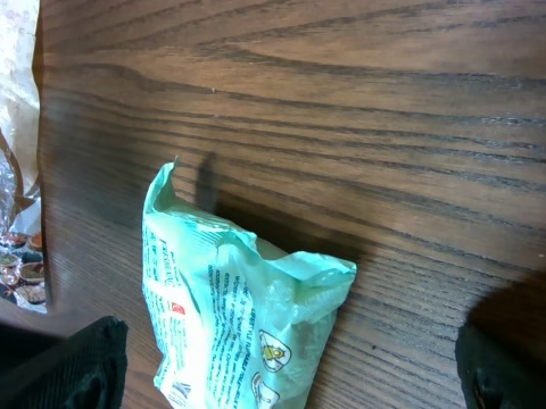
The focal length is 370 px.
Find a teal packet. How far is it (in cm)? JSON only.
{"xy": [243, 299], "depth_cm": 10.9}
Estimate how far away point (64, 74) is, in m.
0.182
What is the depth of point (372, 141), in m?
0.098
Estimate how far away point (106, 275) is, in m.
0.211
